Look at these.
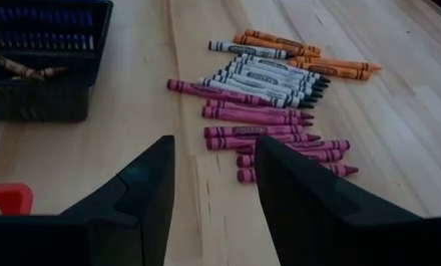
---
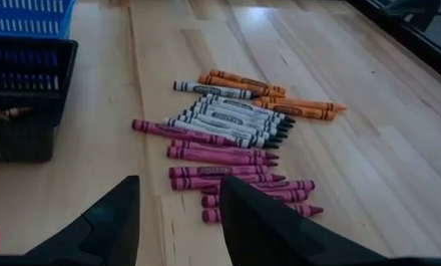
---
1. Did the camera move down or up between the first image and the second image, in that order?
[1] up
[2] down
[1]
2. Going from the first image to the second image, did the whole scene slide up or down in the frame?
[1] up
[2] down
[2]
